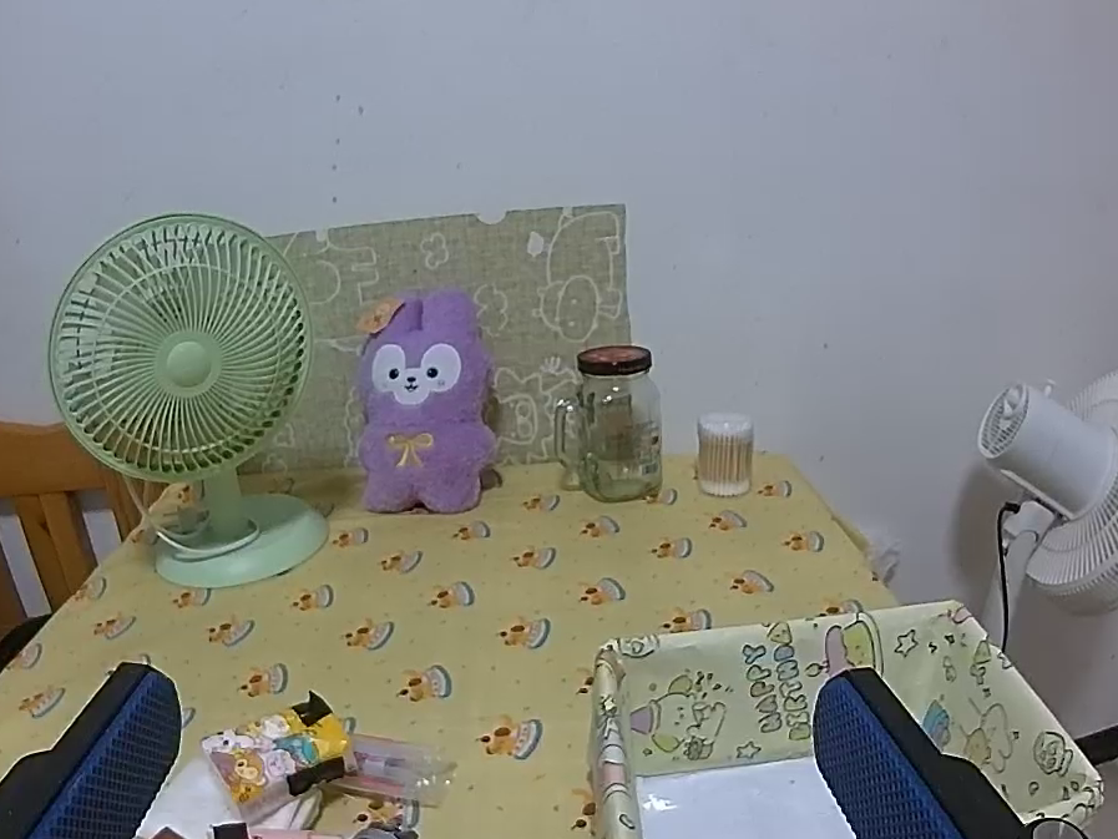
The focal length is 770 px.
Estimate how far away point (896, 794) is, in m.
0.08
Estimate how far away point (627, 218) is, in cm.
77.0
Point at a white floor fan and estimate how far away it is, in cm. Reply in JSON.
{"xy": [1107, 465], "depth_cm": 63.3}
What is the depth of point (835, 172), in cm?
73.8
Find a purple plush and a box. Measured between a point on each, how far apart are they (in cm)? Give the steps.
Purple plush: pixel (421, 380), depth ≈ 74.2 cm
Box: pixel (704, 769), depth ≈ 36.9 cm
Offset across the image ≈ 29.8 cm
Depth offset = 74.2 - 36.9 = 37.3 cm
Total distance = √(offset across the image² + depth offset²) = √(29.8² + 37.3²) = 47.7 cm
